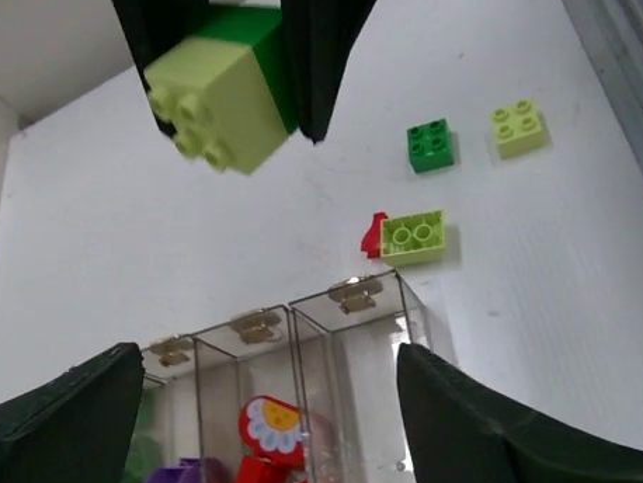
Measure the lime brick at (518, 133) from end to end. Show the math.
True size: about 3.7 cm
Opposite edges: (510, 106), (525, 152)
Size in the image = sqrt((525 - 510)^2 + (152 - 106)^2) = 48 px
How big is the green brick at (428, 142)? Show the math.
True size: about 3.6 cm
Opposite edges: (424, 125), (435, 168)
Size in the image = sqrt((435 - 424)^2 + (168 - 125)^2) = 44 px
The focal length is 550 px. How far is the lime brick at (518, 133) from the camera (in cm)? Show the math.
Depth = focal length * true size / size in the image = 550 * 3.7 / 48 = 42.4 cm
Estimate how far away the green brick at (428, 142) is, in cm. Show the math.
Depth = focal length * true size / size in the image = 550 * 3.6 / 44 = 45.0 cm
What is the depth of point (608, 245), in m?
0.36
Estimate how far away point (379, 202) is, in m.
0.46
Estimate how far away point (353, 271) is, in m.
0.45
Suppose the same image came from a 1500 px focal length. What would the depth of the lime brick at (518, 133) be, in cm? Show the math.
Depth = focal length * true size / size in the image = 1500 * 3.7 / 48 = 115.6 cm
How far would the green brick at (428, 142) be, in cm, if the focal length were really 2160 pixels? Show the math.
Depth = focal length * true size / size in the image = 2160 * 3.6 / 44 = 176.7 cm
